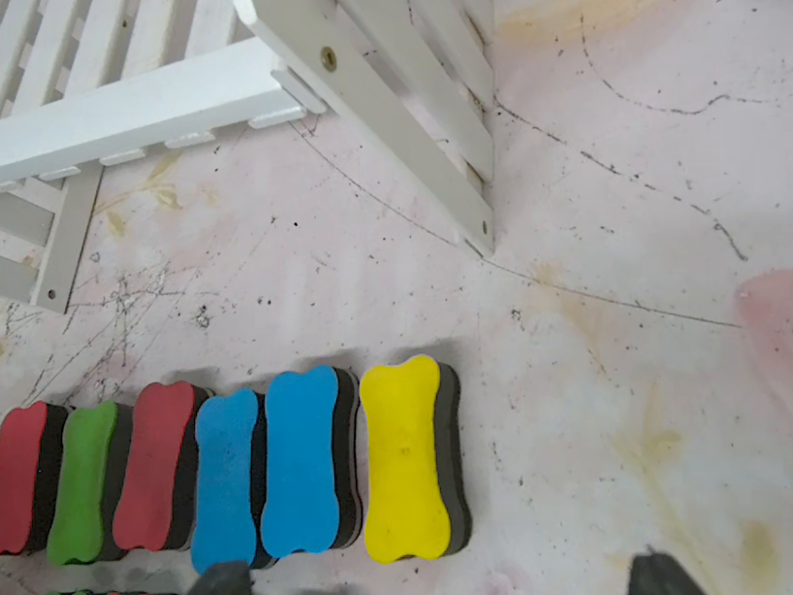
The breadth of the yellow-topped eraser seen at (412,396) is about 36 millimeters.
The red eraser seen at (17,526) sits 336 millimeters from the camera.
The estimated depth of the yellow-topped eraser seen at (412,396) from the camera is 262 millimeters.
